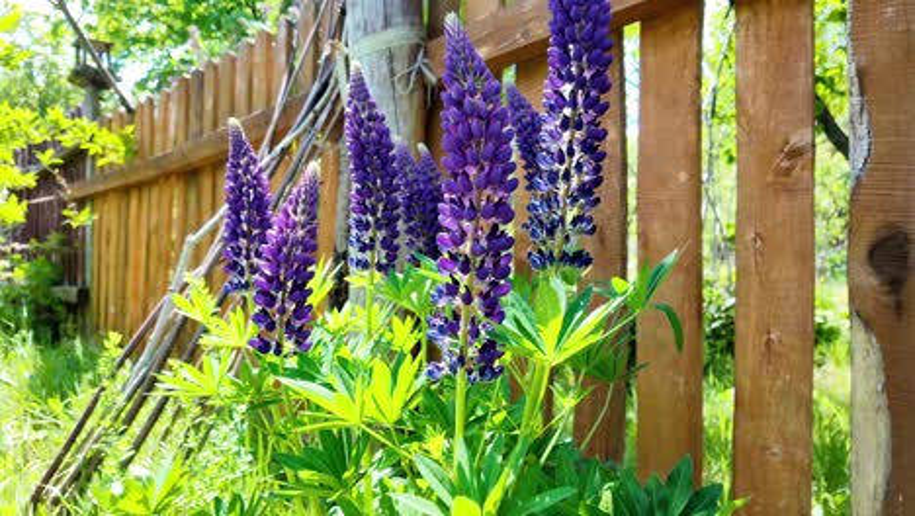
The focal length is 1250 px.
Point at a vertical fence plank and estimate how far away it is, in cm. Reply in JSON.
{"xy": [609, 268], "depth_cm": 192.8}
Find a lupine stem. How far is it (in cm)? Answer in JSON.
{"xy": [460, 389], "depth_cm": 135.7}
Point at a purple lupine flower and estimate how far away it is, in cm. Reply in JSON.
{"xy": [472, 214], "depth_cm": 136.9}
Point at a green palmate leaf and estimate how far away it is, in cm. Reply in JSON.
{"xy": [327, 399], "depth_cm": 134.2}
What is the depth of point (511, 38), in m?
2.060
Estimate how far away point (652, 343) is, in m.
1.851
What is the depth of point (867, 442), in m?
1.584
